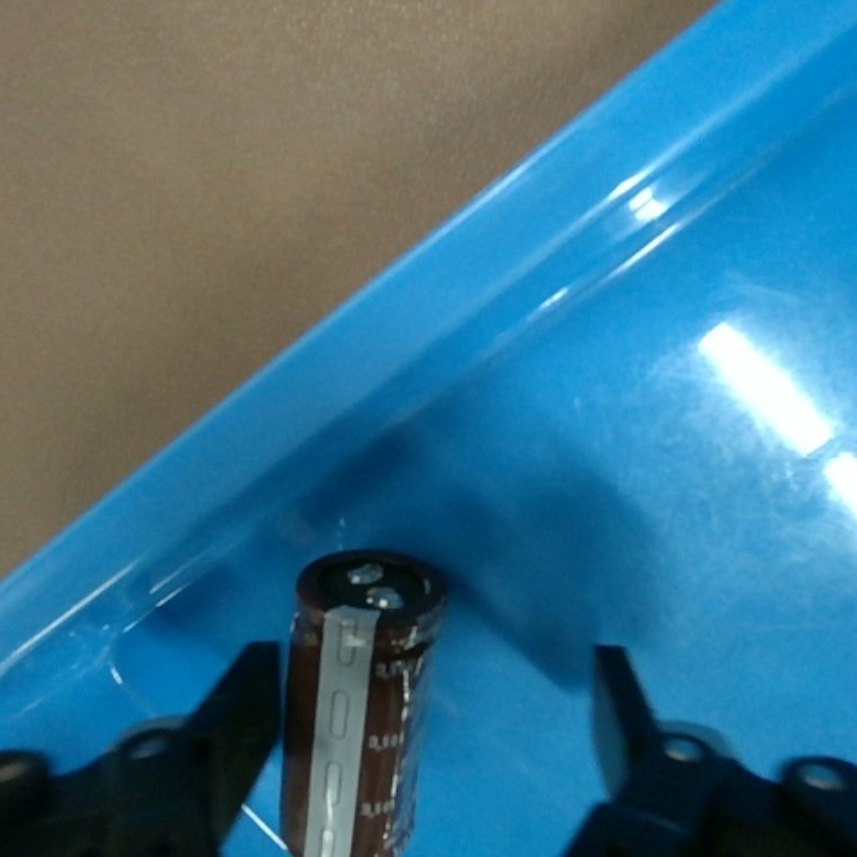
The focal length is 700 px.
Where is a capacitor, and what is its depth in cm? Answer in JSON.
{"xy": [371, 605], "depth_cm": 12.6}
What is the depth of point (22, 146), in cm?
13.3
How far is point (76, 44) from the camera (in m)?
0.13
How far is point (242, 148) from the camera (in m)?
0.13
